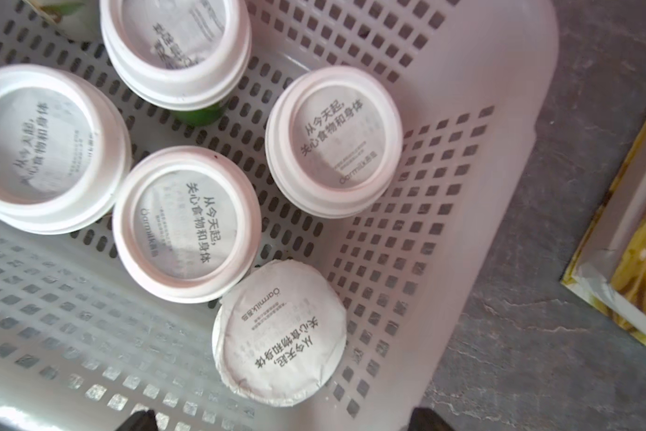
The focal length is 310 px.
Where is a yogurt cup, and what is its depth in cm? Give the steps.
Pixel: (335, 125)
Edges: (265, 142), (401, 142)
Apparent size = 401 - 265 = 136 px
Actual size ~ 6.8 cm
Distance = focal length * actual size / apparent size = 310 * 6.8 / 136 = 15.5 cm
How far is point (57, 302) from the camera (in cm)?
17.7
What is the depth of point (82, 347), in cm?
15.7
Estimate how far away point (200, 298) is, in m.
0.15
